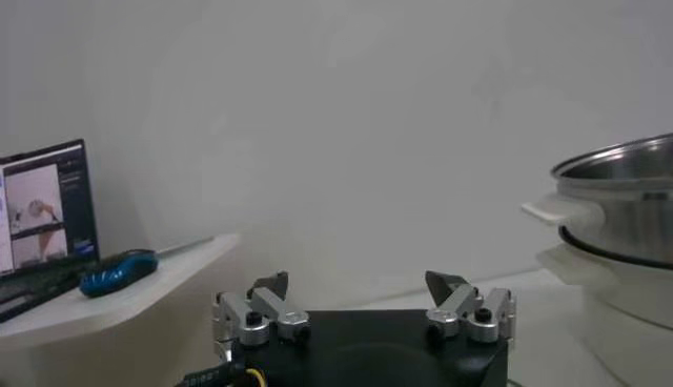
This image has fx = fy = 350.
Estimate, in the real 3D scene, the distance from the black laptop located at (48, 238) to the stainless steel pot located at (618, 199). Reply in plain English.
roughly 33.5 inches
